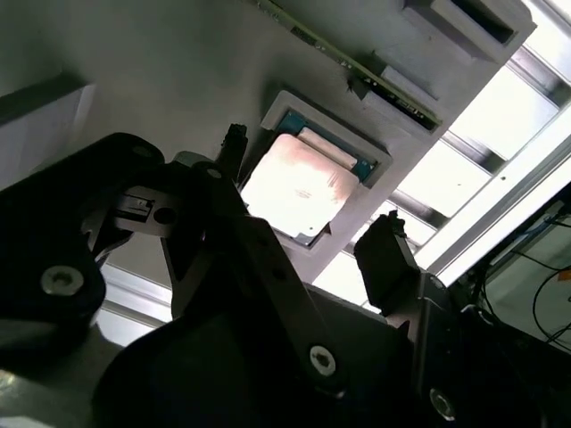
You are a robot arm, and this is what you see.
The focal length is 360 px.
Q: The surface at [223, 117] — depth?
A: The surface at [223, 117] sits about 16 cm away.
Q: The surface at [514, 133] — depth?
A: The surface at [514, 133] sits about 17 cm away.
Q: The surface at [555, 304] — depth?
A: The surface at [555, 304] sits about 123 cm away.
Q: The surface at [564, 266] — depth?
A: The surface at [564, 266] sits about 113 cm away.
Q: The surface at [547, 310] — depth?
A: The surface at [547, 310] sits about 125 cm away.
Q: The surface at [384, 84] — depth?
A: The surface at [384, 84] sits about 12 cm away.
